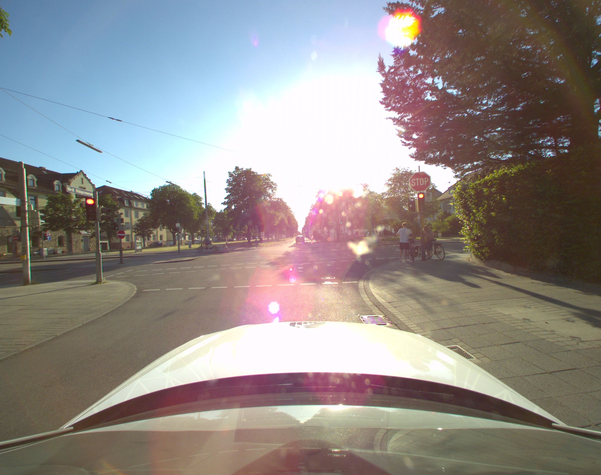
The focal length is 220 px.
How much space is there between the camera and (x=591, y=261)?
4617 millimetres

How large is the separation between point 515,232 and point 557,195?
1532 millimetres

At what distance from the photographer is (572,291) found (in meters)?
4.41

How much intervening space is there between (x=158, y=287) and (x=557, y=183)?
10895 mm

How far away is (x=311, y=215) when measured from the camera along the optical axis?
4687 cm

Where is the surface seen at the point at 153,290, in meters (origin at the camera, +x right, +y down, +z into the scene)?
(-4.66, 1.64, 6.92)

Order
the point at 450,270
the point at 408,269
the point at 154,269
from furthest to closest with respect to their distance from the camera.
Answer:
the point at 154,269 > the point at 408,269 > the point at 450,270

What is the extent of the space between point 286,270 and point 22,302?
764cm

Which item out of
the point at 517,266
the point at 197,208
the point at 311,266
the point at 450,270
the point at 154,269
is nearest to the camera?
the point at 517,266

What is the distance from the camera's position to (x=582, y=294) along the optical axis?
421 centimetres

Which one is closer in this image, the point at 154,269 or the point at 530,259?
the point at 530,259

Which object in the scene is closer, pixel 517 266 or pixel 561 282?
pixel 561 282

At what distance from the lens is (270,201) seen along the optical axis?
154 ft

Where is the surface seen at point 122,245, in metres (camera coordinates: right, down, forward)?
(-47.66, 2.47, 58.84)

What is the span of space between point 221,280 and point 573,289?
9.25 metres

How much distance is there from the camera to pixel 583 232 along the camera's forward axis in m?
4.68

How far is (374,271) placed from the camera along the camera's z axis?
28.7ft

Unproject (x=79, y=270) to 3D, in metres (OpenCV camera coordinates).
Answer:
(-13.28, 1.98, 13.23)

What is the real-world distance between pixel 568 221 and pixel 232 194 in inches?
1468

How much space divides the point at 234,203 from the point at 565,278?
123ft

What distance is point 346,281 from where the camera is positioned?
23.9ft

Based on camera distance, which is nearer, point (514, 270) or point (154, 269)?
point (514, 270)

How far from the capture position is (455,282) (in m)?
5.89
